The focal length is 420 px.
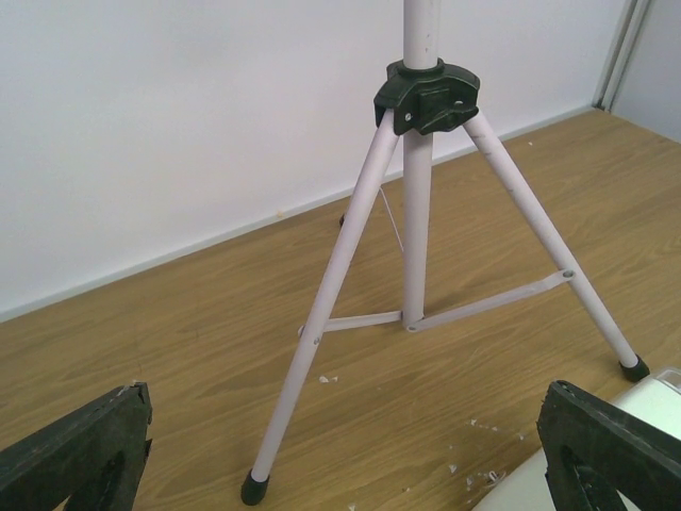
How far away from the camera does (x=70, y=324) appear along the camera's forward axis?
489 mm

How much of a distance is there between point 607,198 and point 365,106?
1.136 feet

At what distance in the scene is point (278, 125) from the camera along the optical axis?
1.728ft

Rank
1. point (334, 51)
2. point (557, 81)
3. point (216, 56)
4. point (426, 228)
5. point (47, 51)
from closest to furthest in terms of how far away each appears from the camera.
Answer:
point (426, 228) → point (47, 51) → point (216, 56) → point (334, 51) → point (557, 81)

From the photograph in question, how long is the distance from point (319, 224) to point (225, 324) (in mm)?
191

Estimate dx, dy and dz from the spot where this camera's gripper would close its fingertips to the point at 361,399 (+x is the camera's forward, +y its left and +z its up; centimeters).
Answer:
(29.1, -2.0, -9.5)

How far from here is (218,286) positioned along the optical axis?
50.9 cm

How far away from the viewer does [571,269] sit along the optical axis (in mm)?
300

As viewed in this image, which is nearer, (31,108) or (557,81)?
(31,108)

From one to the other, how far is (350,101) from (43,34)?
13.10 inches

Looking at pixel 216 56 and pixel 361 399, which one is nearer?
pixel 361 399

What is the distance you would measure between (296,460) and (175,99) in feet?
1.28

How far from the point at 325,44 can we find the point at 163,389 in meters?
0.42

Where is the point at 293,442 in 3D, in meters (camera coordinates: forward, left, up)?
(0.364, 0.040, -0.160)

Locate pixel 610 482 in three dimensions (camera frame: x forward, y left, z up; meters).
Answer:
(0.070, -0.046, -0.038)

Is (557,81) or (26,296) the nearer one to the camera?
(26,296)

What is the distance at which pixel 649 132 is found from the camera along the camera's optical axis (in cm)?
65.7

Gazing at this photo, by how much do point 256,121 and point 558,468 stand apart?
49.8 centimetres

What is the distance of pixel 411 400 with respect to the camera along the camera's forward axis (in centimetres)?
38.1

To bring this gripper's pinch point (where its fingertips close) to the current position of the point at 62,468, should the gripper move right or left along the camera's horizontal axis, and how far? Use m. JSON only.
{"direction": "left", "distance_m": 0.046}

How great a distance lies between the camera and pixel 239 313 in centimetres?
47.5

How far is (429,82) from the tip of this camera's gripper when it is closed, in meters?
0.19

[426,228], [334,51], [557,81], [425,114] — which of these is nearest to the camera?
[425,114]

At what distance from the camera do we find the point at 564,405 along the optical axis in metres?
0.08

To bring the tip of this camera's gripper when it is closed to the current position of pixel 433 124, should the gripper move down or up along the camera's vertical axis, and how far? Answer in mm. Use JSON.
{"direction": "up", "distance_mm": 110}

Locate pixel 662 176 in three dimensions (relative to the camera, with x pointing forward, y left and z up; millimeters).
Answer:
(575, -450, 117)

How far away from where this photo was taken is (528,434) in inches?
13.73
